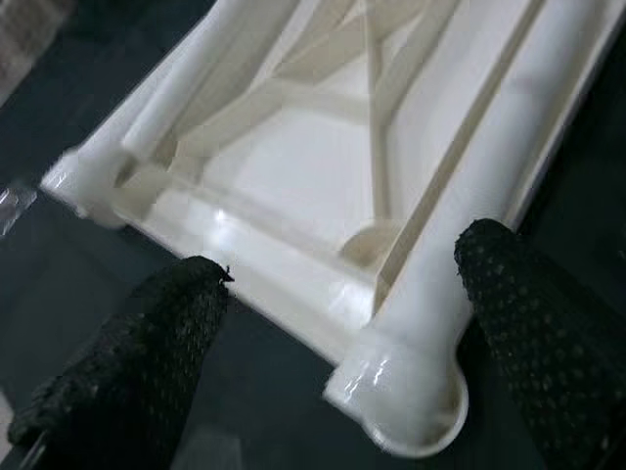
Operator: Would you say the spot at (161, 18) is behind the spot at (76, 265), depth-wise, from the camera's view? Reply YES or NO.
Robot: YES
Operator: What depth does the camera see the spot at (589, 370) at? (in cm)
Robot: 5.9 centimeters
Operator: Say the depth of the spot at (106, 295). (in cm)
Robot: 37.3 centimeters
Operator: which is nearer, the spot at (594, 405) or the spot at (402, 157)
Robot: the spot at (594, 405)
